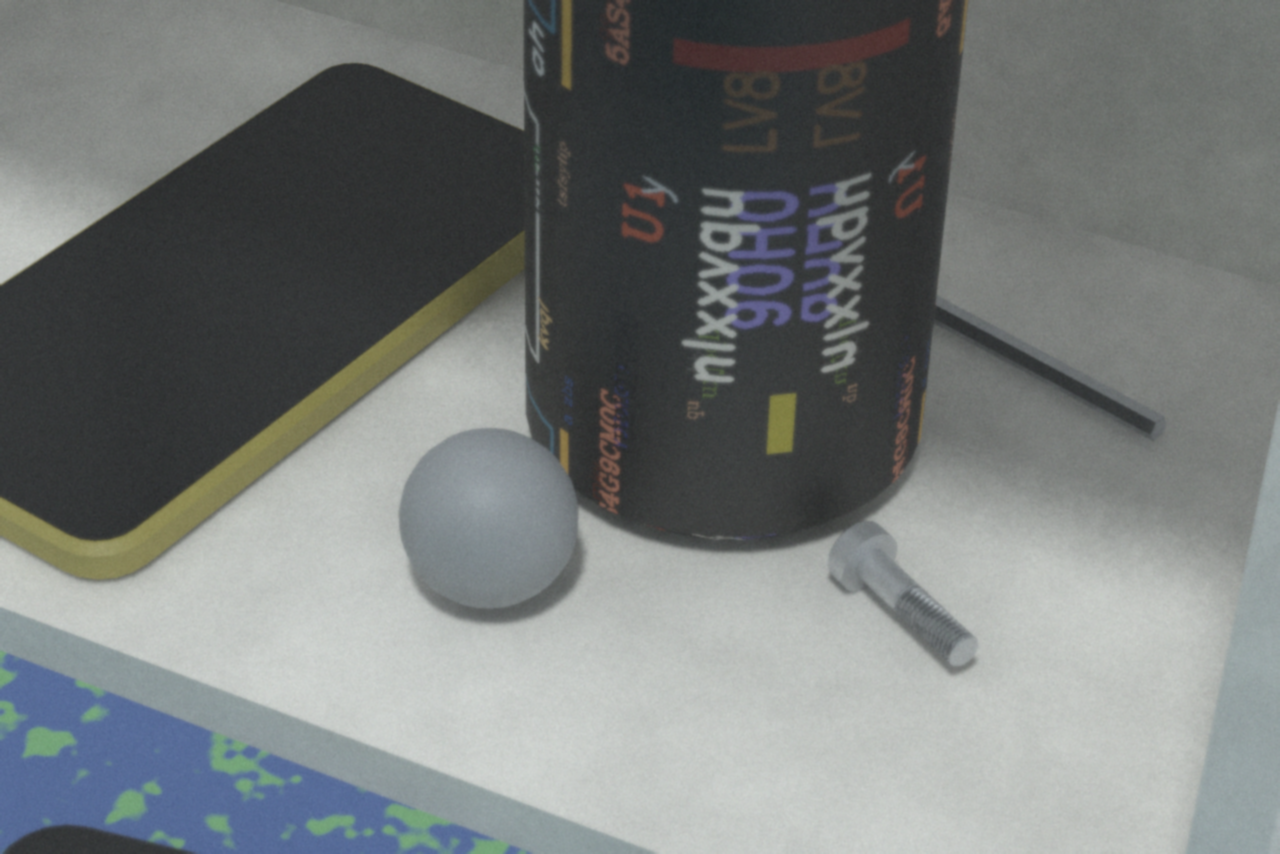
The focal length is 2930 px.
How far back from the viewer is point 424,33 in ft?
1.994

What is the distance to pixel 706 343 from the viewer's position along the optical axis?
1.506 feet

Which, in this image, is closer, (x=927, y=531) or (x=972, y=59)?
(x=927, y=531)

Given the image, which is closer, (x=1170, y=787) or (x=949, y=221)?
(x=1170, y=787)

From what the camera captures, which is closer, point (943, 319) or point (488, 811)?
point (488, 811)

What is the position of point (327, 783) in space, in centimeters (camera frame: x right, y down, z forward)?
(-4.9, 5.6, 46.3)

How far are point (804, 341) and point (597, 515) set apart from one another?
0.057 metres

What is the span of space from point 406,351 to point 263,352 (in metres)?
0.026

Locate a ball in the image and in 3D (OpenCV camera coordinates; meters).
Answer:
[488, 518], at (-0.024, 0.014, 0.459)

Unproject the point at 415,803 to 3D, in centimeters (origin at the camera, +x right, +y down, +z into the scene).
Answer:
(-3.5, 5.9, 45.8)

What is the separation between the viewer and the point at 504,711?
461 millimetres

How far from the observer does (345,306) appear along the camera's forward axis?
527mm

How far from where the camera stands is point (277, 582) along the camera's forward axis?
19.00 inches

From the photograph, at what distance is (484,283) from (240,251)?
4.5cm

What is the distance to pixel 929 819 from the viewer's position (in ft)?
1.461

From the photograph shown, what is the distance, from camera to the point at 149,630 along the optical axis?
0.473 meters

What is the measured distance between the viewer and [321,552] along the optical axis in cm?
48.8

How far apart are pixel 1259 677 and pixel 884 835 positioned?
0.303ft

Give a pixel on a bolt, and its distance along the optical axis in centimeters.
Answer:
(878,571), 47.6 centimeters
